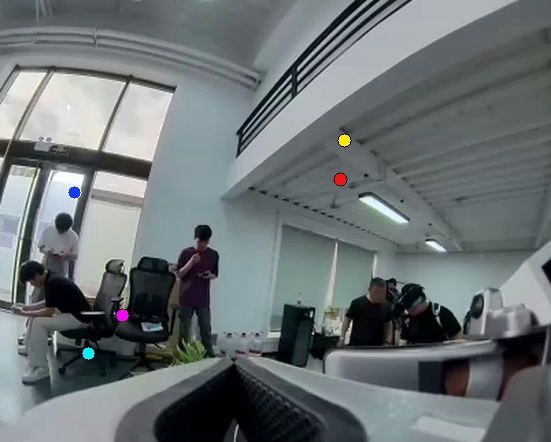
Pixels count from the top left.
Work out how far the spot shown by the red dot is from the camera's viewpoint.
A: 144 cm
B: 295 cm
B
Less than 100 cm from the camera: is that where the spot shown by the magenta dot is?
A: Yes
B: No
B
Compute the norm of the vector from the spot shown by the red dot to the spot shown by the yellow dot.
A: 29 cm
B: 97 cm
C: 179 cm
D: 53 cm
B
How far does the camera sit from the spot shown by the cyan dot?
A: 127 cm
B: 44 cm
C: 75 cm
A
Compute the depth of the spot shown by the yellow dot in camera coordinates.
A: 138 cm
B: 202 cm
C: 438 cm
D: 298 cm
B
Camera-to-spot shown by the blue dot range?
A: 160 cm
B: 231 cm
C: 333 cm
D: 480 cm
B
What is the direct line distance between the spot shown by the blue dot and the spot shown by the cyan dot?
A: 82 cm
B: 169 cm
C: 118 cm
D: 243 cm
D
